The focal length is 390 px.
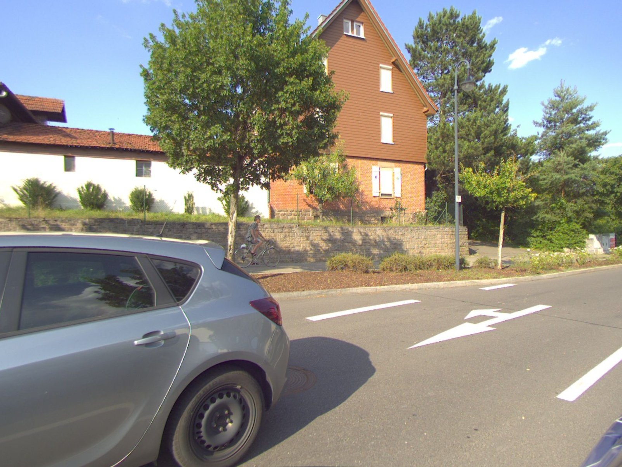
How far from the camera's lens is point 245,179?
999 cm

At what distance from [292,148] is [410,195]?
1419cm

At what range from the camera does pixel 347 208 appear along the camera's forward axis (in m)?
21.5

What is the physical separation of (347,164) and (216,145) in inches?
500

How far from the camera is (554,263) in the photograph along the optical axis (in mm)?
14935

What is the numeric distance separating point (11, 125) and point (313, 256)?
1498 centimetres

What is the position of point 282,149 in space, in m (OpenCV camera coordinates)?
(-0.70, -1.99, 9.53)

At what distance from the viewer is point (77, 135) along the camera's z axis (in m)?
18.2

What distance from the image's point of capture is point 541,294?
30.5 feet

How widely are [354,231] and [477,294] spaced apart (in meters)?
9.23

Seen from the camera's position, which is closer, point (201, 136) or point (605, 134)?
point (201, 136)

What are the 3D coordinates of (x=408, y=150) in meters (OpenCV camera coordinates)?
(5.88, -4.79, 23.10)

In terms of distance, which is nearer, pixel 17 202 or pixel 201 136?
pixel 201 136

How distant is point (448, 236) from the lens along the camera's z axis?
20.6 metres

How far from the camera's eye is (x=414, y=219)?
2335cm

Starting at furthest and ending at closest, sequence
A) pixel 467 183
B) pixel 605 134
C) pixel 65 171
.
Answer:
pixel 605 134
pixel 65 171
pixel 467 183

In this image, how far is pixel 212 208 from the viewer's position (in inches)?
750

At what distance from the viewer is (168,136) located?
9.20 meters

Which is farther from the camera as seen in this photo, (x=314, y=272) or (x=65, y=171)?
(x=65, y=171)

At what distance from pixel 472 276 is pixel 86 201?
49.6ft

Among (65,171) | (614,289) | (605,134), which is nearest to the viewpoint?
(614,289)

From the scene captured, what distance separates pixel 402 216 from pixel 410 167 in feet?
9.65

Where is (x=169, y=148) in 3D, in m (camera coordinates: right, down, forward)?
(-3.28, -1.90, 9.03)
